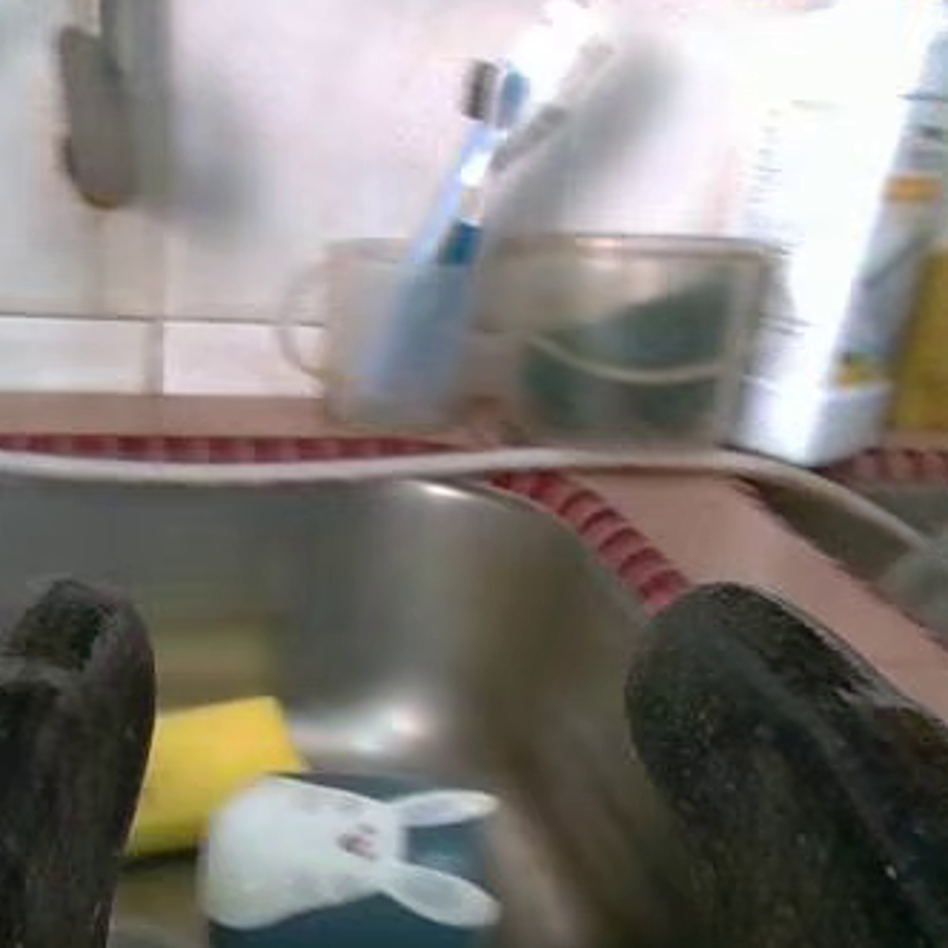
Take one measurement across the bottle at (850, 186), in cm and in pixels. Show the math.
Real span ≈ 8.2 cm
Edges: (755, 159), (939, 212)
Apparent span = √((939 - 755)² + (212 - 159)²) = 191 px
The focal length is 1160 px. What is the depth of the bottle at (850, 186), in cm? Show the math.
Distance = focal length · real span / apparent span = 1160 · 8.2 / 191 = 49.8 cm
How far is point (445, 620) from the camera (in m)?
0.511
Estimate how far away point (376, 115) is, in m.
0.524
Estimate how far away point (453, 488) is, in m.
0.497
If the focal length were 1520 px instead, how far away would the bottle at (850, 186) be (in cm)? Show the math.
Distance = focal length · real span / apparent span = 1520 · 8.2 / 191 = 65.3 cm
